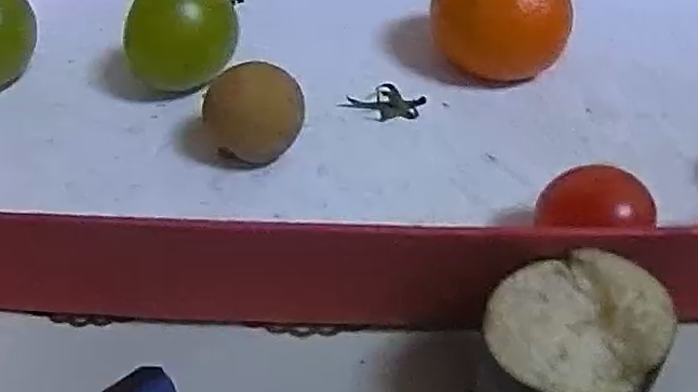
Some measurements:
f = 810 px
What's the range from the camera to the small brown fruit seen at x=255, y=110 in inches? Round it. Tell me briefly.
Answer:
Estimated at 8 inches.
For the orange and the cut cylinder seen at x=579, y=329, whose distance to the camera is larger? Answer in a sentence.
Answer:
It's the orange.
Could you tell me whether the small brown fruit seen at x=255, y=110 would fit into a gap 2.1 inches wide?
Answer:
yep
